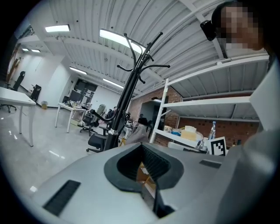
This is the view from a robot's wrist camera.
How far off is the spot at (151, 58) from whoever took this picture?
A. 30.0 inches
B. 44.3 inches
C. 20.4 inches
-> C
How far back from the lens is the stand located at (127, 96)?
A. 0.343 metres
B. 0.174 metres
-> A
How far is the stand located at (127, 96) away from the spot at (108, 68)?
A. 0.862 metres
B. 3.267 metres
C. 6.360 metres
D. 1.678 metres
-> B
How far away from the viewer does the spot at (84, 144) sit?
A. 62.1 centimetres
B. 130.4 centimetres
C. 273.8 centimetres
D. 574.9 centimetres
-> B
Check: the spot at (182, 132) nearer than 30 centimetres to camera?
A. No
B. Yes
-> A
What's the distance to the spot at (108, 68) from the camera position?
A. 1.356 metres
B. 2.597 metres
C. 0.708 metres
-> B
